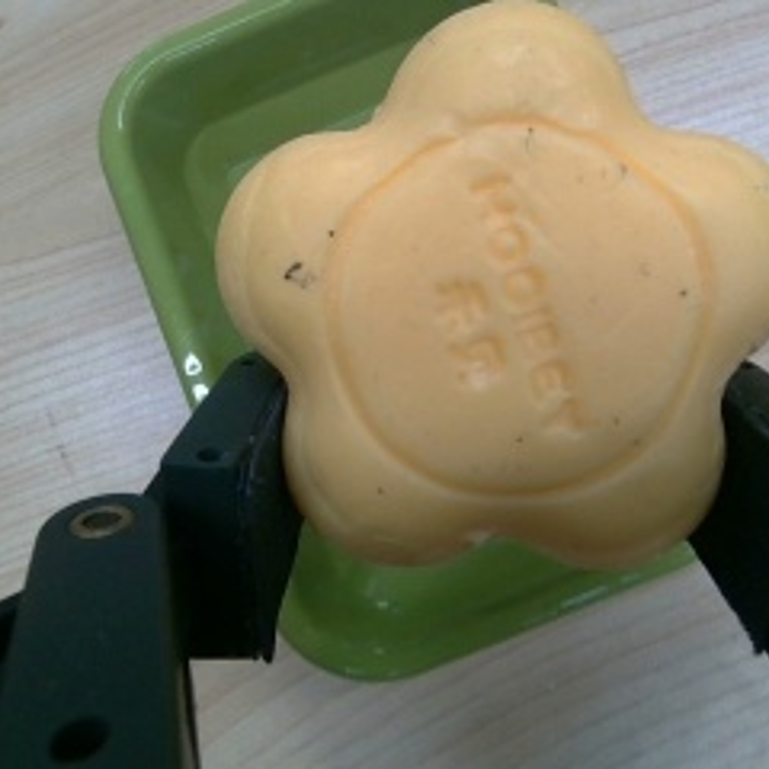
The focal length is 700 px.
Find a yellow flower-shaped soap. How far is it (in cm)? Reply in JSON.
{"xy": [514, 261], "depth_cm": 6.5}
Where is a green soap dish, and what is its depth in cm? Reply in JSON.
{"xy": [273, 72], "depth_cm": 15.4}
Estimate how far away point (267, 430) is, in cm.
7.6
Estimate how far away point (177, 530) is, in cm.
7.1
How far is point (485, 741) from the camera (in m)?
0.154
